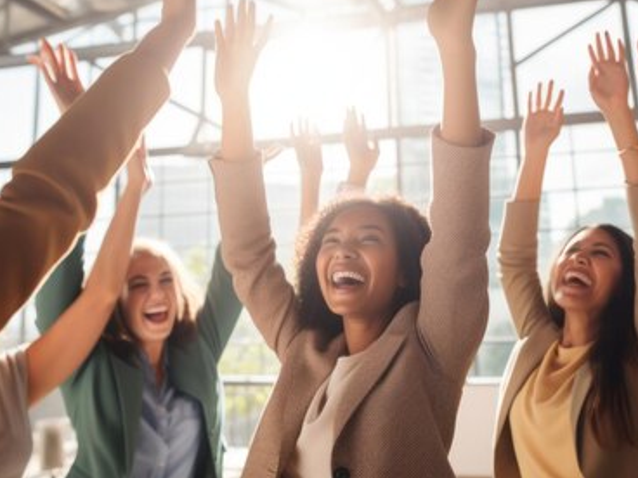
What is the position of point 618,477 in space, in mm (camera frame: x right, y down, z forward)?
(711, 567, 1481)

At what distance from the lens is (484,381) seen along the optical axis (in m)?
5.98

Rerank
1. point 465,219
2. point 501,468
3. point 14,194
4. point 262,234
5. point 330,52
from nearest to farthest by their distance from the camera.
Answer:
point 14,194, point 465,219, point 262,234, point 501,468, point 330,52

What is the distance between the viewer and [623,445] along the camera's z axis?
1.51 meters

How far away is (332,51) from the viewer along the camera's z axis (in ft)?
21.4

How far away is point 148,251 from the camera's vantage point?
6.75 ft

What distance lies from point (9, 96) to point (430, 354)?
8141mm

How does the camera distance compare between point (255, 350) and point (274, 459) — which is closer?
point (274, 459)

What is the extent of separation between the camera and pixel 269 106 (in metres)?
6.37

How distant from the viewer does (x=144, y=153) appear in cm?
185

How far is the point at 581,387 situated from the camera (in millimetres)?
1590

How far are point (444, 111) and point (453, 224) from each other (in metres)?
0.22

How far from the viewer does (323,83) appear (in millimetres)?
6121

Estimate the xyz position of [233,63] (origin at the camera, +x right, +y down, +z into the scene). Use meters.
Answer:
(-0.19, -0.40, 1.46)

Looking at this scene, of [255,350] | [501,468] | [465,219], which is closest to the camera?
[465,219]

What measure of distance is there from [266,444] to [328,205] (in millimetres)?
613

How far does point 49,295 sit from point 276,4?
117 inches

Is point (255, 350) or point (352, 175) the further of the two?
point (255, 350)

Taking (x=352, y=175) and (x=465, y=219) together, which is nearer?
(x=465, y=219)

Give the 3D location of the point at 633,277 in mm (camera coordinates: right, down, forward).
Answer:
(938, 116, 1845)

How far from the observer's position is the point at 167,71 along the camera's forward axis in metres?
0.75

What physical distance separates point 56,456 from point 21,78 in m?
4.55

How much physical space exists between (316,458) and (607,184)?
5.98 meters
